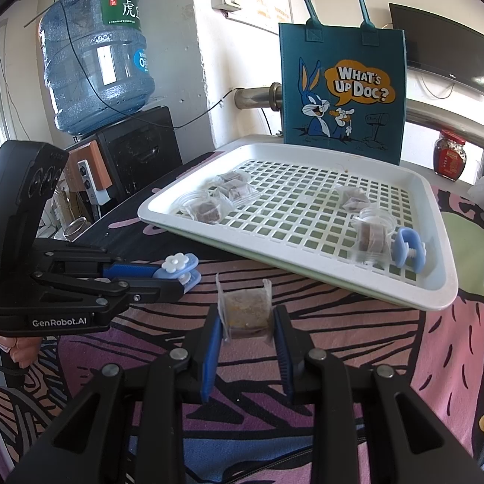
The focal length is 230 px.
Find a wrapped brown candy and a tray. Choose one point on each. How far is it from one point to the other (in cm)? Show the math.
Wrapped brown candy: pixel (245, 307), depth ~ 11.1 cm
Tray: pixel (433, 294), depth ~ 11.4 cm
Difference in the image plane ~ 12.5 cm
Depth difference = 11.4 - 11.1 = 0.3 cm
Straight-line distance = sqrt(difference in the image plane**2 + depth difference**2) = sqrt(12.5**2 + 0.3**2) = 12.5 cm
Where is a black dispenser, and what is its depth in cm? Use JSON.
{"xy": [132, 149], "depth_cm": 40.7}
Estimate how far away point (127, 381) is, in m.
0.07
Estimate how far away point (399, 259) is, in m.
0.16
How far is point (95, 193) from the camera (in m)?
0.39
